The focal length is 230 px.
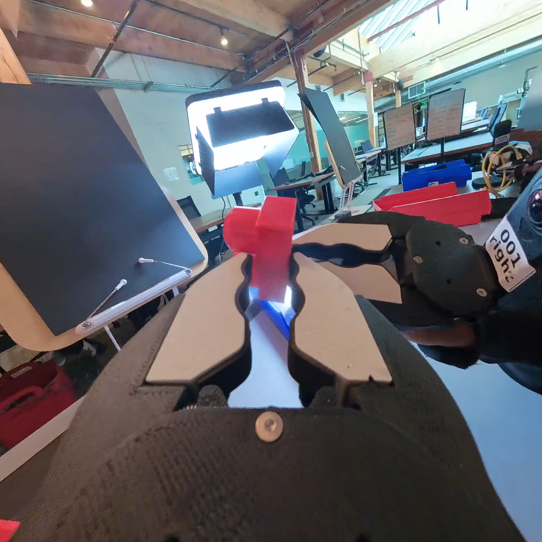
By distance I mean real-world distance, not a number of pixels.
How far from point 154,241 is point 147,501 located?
501 mm

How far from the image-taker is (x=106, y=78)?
3808mm

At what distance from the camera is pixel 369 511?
0.039 m

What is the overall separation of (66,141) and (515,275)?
66.5 centimetres

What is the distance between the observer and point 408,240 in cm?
16.5

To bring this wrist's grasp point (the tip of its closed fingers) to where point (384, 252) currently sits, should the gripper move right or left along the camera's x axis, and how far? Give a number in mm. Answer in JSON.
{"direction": "right", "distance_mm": 84}

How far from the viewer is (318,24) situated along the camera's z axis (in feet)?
13.531

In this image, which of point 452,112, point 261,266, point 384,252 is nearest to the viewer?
point 261,266

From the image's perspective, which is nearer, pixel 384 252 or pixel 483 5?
pixel 384 252

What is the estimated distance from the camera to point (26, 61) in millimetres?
3457

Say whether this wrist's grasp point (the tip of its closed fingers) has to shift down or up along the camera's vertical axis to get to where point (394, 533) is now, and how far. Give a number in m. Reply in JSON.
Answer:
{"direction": "down", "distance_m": 0.052}

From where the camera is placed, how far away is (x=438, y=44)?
4694 millimetres

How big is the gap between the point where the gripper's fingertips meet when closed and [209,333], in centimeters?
7.7

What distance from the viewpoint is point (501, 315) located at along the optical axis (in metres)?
0.179

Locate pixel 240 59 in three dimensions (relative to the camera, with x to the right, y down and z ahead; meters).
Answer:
(-0.661, -4.611, 4.955)

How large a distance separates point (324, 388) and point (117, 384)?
5.6cm

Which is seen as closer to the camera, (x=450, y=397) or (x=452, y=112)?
(x=450, y=397)

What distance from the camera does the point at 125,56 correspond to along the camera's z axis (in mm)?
3853

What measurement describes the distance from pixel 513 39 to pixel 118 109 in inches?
285.69

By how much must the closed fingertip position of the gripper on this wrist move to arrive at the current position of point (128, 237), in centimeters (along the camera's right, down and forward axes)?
(-28.2, -5.7, 30.6)

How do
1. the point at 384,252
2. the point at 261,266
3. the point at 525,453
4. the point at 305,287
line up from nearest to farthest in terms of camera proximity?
the point at 305,287
the point at 261,266
the point at 384,252
the point at 525,453

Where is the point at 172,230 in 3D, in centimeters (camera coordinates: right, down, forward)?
(-21.9, -9.0, 50.7)

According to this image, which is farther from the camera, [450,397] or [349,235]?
[349,235]

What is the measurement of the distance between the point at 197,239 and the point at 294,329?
1.651ft

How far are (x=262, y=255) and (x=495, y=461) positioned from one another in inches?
12.29

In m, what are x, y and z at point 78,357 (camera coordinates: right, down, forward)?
(-1.636, 0.733, 1.931)

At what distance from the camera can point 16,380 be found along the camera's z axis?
55.69 inches
